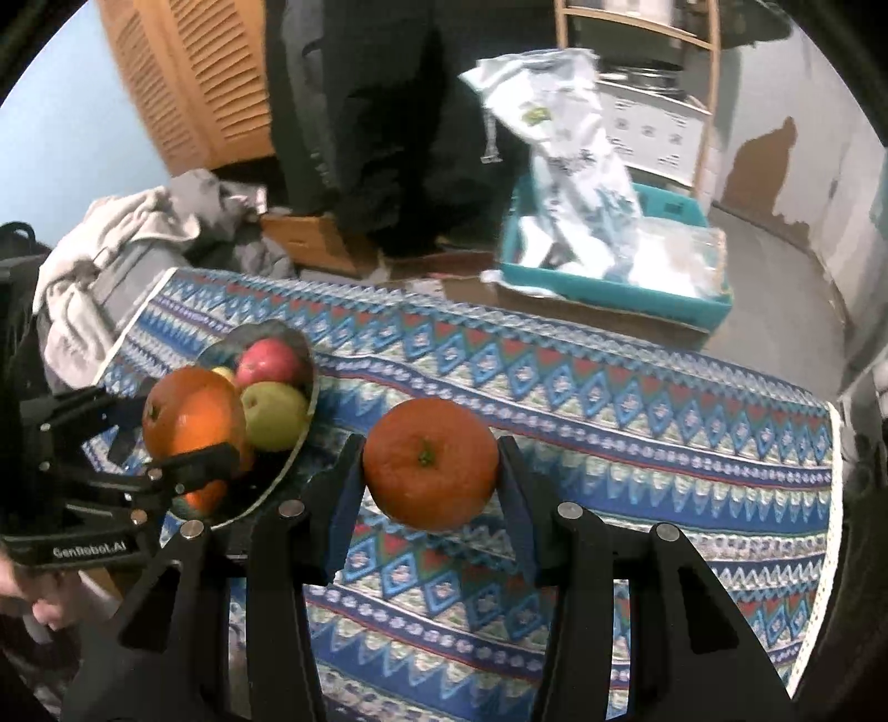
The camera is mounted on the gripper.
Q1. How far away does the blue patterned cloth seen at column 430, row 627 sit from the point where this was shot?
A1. around 21.1 centimeters

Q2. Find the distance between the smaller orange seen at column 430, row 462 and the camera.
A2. around 9.4 centimeters

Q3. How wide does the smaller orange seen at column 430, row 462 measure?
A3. around 4.2 centimeters

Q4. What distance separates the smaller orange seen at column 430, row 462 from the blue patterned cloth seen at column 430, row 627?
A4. around 21.8 centimeters

